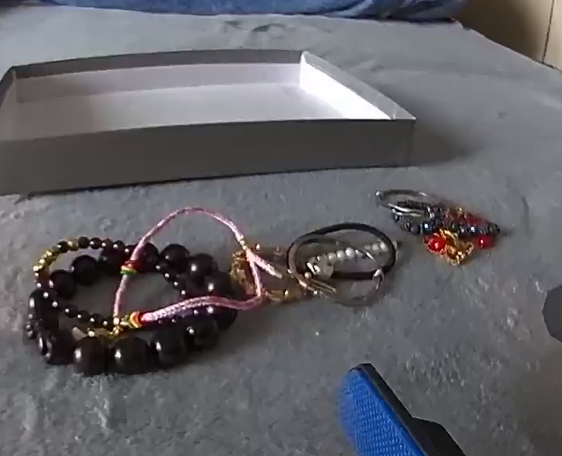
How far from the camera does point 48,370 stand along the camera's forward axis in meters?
0.160

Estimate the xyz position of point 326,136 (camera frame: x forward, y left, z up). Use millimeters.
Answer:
(314, -31, 59)

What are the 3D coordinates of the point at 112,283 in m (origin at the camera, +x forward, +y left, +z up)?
(0.211, 0.076, -0.026)

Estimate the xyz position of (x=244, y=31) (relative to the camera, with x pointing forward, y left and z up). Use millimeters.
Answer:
(705, 44, 300)

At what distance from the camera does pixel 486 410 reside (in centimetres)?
17.2

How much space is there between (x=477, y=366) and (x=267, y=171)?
0.180 meters

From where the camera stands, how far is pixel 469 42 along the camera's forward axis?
97.5cm

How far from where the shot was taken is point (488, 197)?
0.341m

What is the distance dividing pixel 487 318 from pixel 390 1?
100.5 cm

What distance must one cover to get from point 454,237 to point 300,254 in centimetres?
9.9

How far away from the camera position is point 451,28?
109.2 centimetres

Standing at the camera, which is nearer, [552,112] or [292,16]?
[552,112]

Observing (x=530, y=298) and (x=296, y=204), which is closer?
(x=530, y=298)

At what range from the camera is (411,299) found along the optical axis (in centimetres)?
22.8

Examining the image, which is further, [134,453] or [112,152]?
[112,152]

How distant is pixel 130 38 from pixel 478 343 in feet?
1.961

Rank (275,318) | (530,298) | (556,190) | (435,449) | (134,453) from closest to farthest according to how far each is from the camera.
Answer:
(435,449) < (134,453) < (275,318) < (530,298) < (556,190)

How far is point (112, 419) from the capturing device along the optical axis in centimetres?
14.9

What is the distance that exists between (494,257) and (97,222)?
9.15 inches

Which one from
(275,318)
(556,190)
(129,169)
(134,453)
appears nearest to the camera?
(134,453)

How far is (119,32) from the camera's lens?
64.3 centimetres

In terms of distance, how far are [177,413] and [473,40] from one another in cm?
109.9

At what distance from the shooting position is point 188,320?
186 mm
